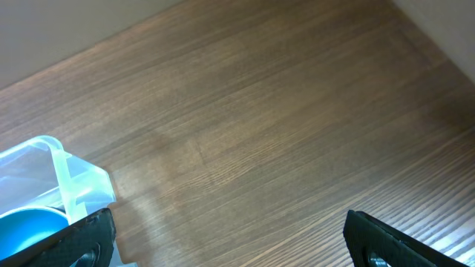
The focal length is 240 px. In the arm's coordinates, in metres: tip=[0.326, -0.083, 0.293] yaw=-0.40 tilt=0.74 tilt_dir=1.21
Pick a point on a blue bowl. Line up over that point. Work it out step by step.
Blue bowl: pixel (30, 223)
Spot straight below the gripper: (242, 212)
Error right in the image ≈ -0.314 m
Error up in the image ≈ -0.019 m
Image right, in the arm's axes = (cos(yaw), sin(yaw)) = (cos(-0.40), sin(-0.40)) = (0.921, -0.389)
Image up, in the arm's axes = (-sin(yaw), cos(yaw)) = (0.389, 0.921)
Move = error right * image right + error up * image up = -0.314 * (0.921, -0.389) + (-0.019) * (0.389, 0.921) = (-0.297, 0.105) m
Goal = tip + move = (0.326, -0.083) + (-0.297, 0.105) = (0.029, 0.022) m
Length of the move = sqrt((-0.297)^2 + 0.105^2) = 0.315 m
Lined up already (within 0.02 m)? 0.315 >= 0.02, so no
